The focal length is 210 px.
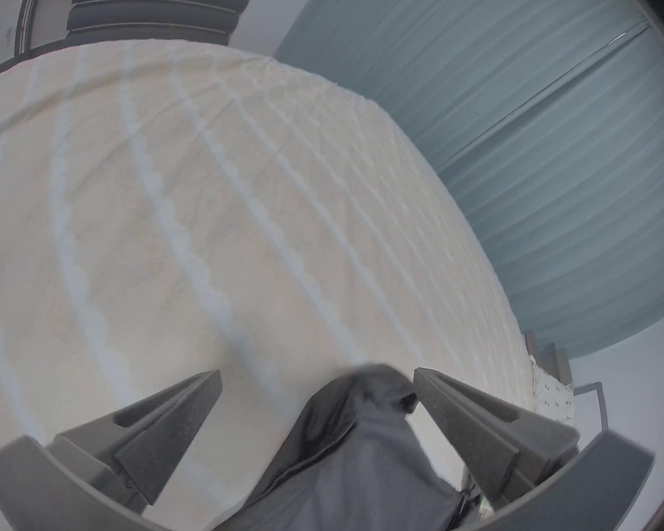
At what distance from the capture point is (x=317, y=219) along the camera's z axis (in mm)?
227

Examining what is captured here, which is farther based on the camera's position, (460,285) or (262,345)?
(460,285)

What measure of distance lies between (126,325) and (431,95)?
1.522m

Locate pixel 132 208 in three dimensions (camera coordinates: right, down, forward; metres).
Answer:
(-0.144, -0.043, 0.111)

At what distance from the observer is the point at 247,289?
0.146 metres

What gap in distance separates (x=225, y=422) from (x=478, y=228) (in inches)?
56.05

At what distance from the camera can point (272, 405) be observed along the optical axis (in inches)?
4.78

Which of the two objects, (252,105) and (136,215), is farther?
(252,105)

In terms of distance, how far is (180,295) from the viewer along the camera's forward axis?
115 millimetres

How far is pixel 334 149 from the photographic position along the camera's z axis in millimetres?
337

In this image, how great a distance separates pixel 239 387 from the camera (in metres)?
0.114

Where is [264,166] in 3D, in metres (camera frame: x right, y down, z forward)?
(-0.073, -0.110, 0.213)

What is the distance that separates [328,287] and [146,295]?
0.478 feet

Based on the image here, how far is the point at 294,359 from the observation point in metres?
0.146

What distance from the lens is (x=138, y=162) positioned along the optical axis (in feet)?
0.406

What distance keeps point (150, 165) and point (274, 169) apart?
12.7 cm

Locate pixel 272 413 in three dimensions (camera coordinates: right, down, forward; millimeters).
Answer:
(-38, 99, 119)

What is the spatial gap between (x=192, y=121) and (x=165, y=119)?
0.030m

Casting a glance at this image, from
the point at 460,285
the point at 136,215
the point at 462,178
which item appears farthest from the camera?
the point at 462,178

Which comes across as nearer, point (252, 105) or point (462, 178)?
point (252, 105)

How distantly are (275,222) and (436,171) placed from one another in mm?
1254

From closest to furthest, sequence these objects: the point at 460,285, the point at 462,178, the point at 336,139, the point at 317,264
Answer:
the point at 317,264, the point at 336,139, the point at 460,285, the point at 462,178

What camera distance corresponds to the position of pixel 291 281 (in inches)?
6.83
